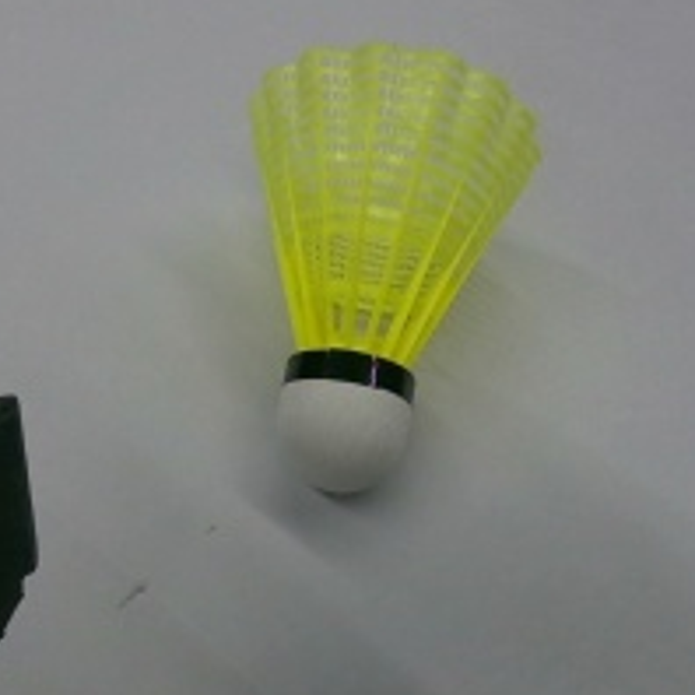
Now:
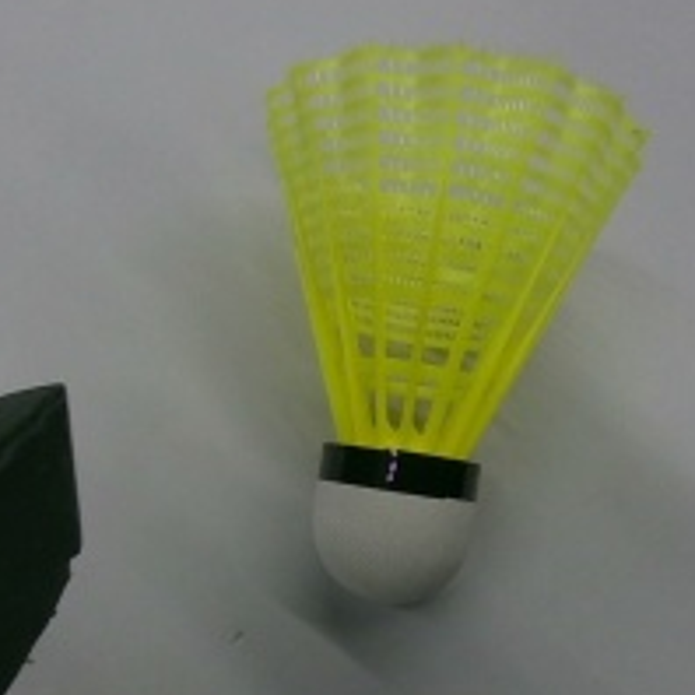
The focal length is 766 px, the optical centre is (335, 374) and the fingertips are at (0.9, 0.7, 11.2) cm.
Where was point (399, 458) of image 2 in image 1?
[344, 354]
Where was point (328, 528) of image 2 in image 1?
[286, 417]
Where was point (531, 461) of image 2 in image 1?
[472, 403]
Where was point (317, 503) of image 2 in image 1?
[280, 404]
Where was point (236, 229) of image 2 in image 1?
[231, 230]
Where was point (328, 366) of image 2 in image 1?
[290, 296]
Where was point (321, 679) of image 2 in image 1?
[280, 564]
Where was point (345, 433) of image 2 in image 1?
[302, 343]
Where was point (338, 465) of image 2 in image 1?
[297, 369]
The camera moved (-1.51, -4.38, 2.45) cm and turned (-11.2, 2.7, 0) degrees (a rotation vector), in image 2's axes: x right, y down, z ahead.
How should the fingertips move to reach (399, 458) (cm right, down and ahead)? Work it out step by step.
In image 1: (344, 354)
Lens distortion: small
Corrected for the turn = (344, 354) rotated by (11.2, -2.7, 0) degrees = (308, 201)
Parallax in y = 201 - 458 = -257 px
Pixels from centre = 201 - 374 = -173 px
Depth = (focal length × move down - pixels from centre × move ahead) / parallax = (766 × (-4.38) - (-173) × 2.45) / (-257) = (-3355.08 - (-423.85)) / (-257) = -2931.23 / (-257) = 11.4 cm
Right of the camera = (x - centre x) × depth / focal length = (399 - 335) × 11.4 / 766 = 1.0 cm
Down from the camera = (y - centre y) × depth / focal length = (458 - 374) × 11.4 / 766 = 1.3 cm
Offset = (right, down, depth) - fingertips = (1.0, 1.3, 11.4) - (0.9, 0.7, 11.2) = (0.1, 0.6, 0.2) cm
Would the fingertips close on that exact spot? yes
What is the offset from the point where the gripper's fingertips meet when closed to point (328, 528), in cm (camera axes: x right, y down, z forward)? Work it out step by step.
In image 1: (286, 417)
Lens distortion: small
Corrected for the turn = (286, 417) rotated by (11.2, -2.7, 0) degrees = (249, 266)
Parallax in y = 266 - 528 = -262 px
Pixels from centre = 266 - 374 = -108 px
Depth = (focal length × move down - pixels from centre × move ahead) / parallax = (766 × (-4.38) - (-108) × 2.45) / (-262) = (-3355.08 - (-264.6)) / (-262) = -3090.48 / (-262) = 11.8 cm
Right of the camera = (x - centre x) × depth / focal length = (328 - 335) × 11.8 / 766 = -0.1 cm
Down from the camera = (y - centre y) × depth / focal length = (528 - 374) × 11.8 / 766 = 2.4 cm
Offset = (right, down, depth) - fingertips = (-0.1, 2.4, 11.8) - (0.9, 0.7, 11.2) = (-1.0, 1.7, 0.6) cm
Would the fingertips close on that exact spot? no
